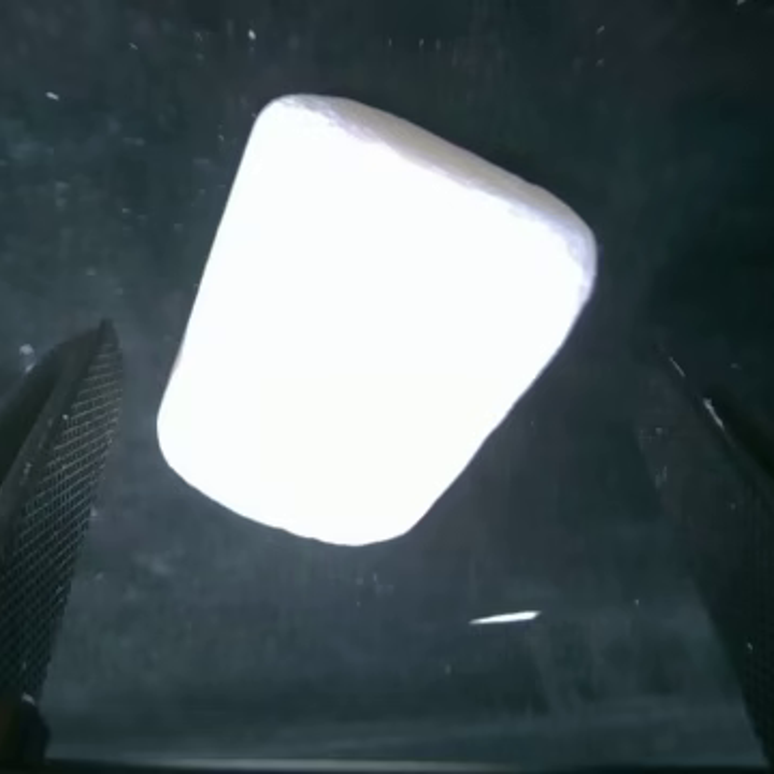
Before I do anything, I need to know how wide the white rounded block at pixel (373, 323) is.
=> About 6.0 centimeters
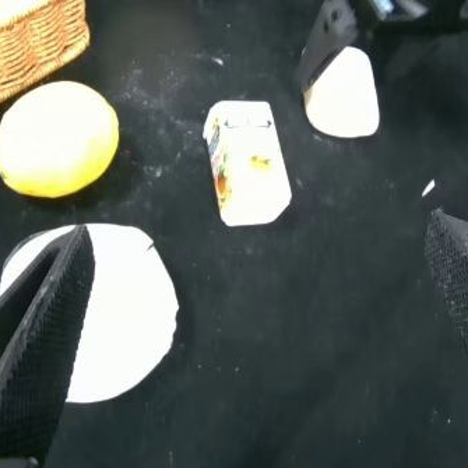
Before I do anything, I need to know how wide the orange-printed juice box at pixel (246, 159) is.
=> About 5.1 centimeters
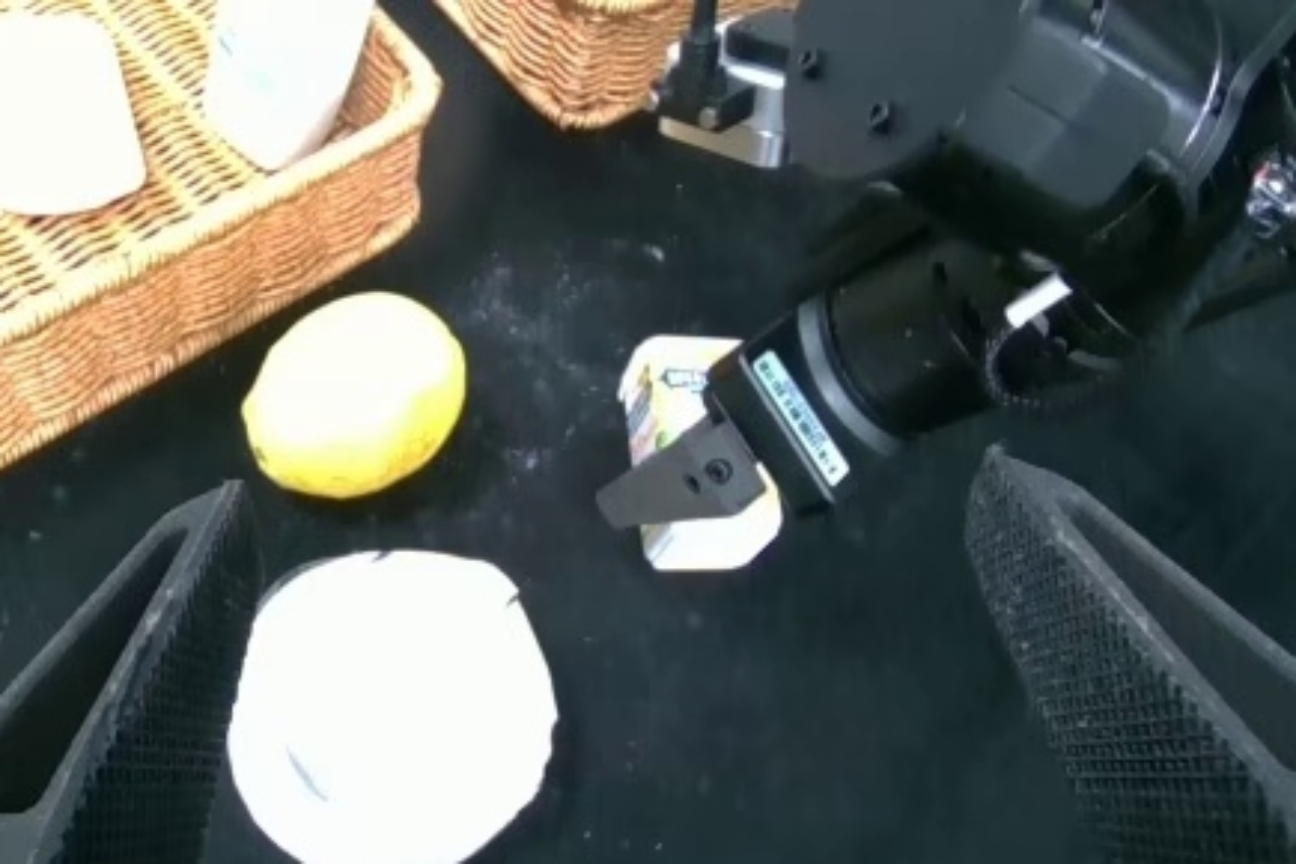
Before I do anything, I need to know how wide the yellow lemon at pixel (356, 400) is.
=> About 8.0 centimeters
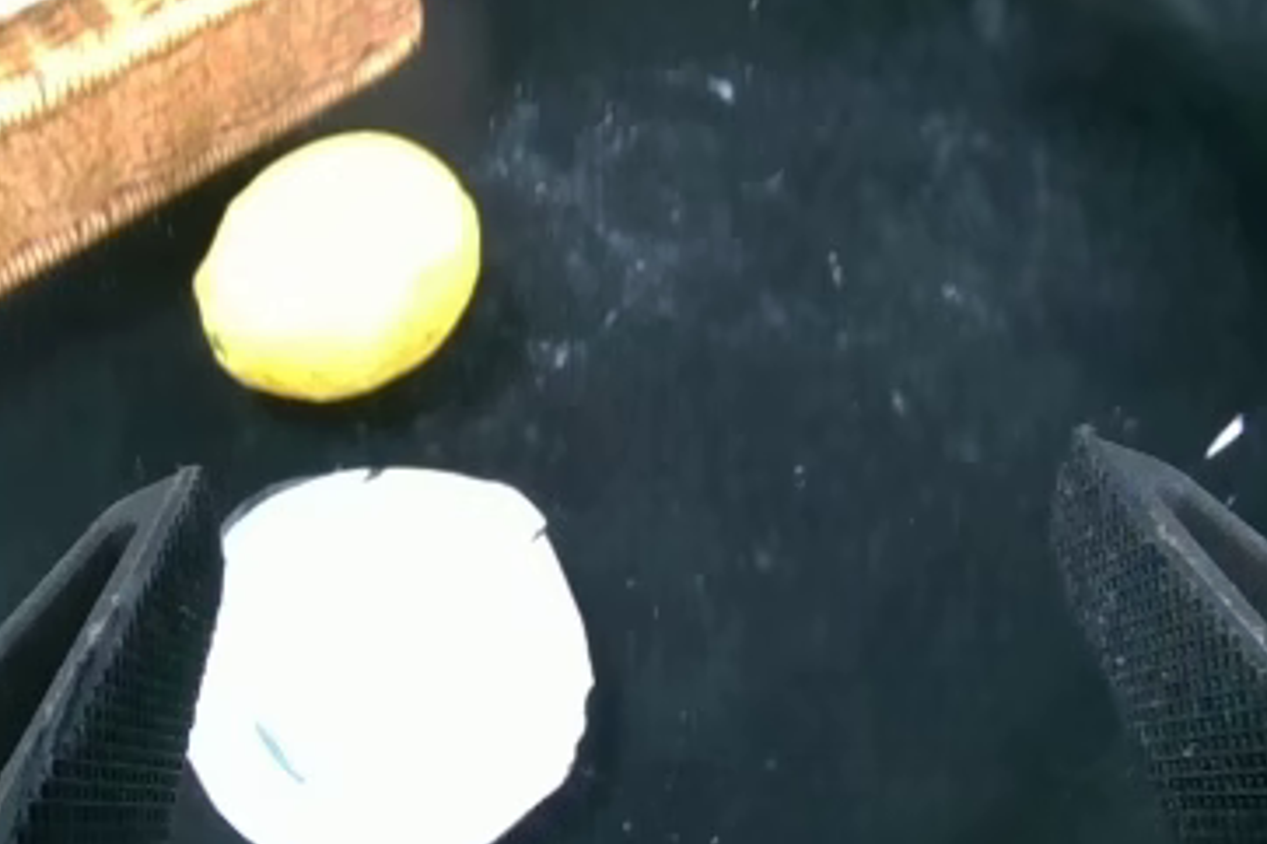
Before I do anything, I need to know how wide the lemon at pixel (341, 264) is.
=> About 8.0 centimeters
